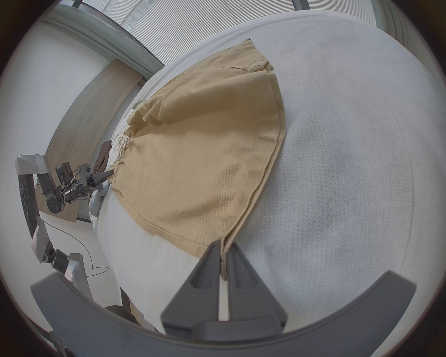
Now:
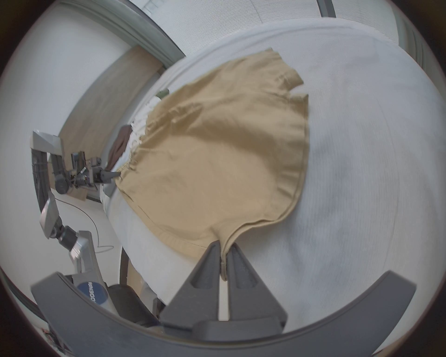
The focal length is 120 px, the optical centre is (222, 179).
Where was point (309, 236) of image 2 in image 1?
[297, 259]
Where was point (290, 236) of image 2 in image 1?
[271, 261]
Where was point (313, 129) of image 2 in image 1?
[289, 113]
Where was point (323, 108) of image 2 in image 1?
[300, 87]
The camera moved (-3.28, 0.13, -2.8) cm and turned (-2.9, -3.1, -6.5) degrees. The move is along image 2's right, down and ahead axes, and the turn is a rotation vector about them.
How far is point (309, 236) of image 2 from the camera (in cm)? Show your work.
Same point in image 1: (297, 259)
Lens distortion: too large to triangulate
Depth ≈ 8.7 cm
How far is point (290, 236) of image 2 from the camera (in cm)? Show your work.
Same point in image 1: (271, 261)
Lens distortion: too large to triangulate
Depth ≈ 9.6 cm
